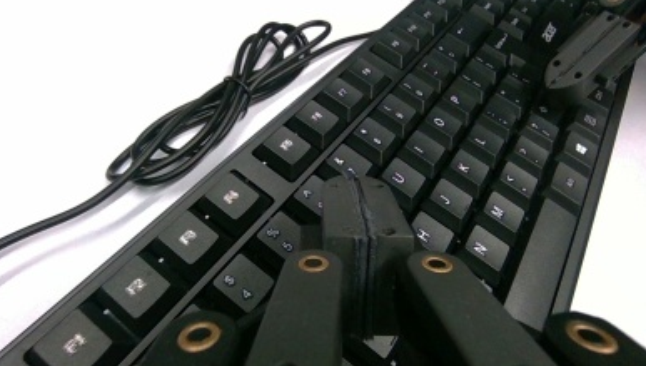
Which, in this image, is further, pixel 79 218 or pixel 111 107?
pixel 111 107

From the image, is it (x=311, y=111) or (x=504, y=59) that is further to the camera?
(x=504, y=59)

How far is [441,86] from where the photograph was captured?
17.2 cm

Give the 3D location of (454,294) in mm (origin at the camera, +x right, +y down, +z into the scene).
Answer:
(22, 19, 61)

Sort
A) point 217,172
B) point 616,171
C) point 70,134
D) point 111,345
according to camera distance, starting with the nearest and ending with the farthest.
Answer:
point 111,345 → point 217,172 → point 70,134 → point 616,171

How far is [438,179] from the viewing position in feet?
0.47

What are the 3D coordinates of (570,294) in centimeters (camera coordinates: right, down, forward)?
(8.9, 4.0, 13.0)

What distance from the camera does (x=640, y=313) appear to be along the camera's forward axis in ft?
0.48

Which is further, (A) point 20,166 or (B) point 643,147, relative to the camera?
(B) point 643,147

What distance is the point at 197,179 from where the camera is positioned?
14.6 cm

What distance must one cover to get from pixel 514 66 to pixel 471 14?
43 millimetres

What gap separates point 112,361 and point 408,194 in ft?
0.34

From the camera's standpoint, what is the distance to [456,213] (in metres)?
0.13

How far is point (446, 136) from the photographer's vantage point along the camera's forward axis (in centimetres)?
15.4

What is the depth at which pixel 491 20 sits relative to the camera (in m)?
0.21

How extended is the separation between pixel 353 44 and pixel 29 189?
0.17 metres

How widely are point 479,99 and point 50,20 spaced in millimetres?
218

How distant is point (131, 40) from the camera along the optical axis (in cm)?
18.4

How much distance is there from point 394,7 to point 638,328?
0.21 metres

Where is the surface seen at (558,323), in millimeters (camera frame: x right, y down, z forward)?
(36, 22, 56)

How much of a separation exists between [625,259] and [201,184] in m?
0.18

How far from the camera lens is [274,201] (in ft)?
0.42

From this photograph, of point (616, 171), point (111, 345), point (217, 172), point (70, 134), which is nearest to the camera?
point (111, 345)
